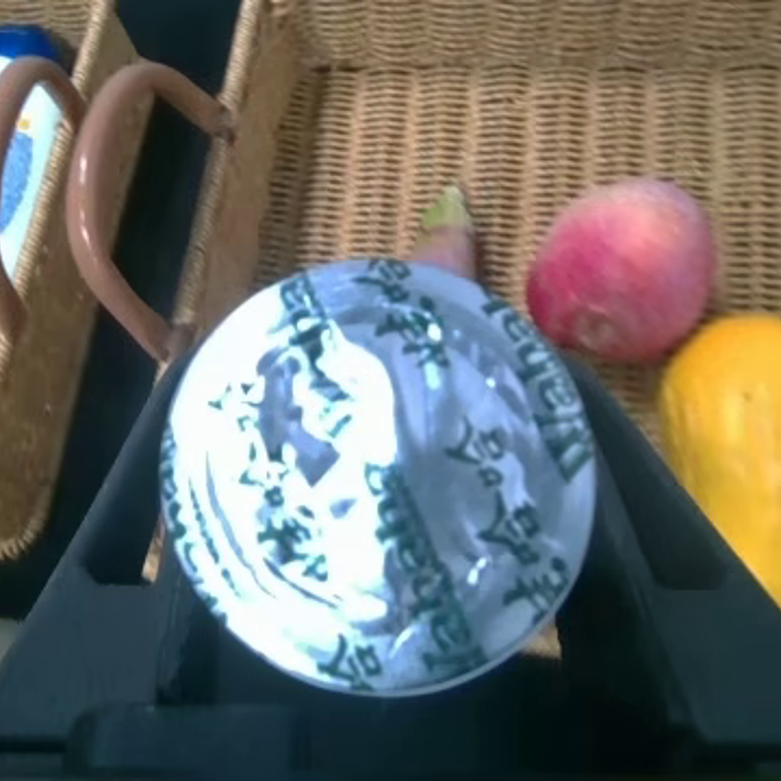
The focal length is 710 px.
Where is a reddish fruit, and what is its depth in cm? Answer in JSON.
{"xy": [619, 283], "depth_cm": 25.9}
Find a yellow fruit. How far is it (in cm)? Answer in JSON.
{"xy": [749, 408], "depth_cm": 24.8}
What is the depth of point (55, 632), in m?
0.071
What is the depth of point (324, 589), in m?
0.069
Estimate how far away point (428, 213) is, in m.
0.335
